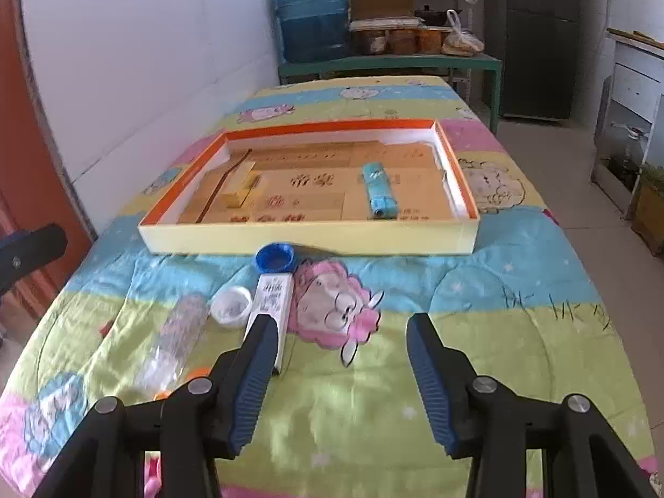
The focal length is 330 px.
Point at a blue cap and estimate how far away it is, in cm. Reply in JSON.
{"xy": [274, 258], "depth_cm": 25.9}
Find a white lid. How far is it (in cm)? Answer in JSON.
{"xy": [231, 304], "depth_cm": 22.3}
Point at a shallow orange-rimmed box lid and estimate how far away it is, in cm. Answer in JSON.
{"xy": [306, 239], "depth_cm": 25.4}
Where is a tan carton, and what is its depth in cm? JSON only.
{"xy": [239, 187], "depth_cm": 32.8}
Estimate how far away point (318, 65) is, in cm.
104.9
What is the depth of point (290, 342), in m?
0.203
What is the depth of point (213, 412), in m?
0.069
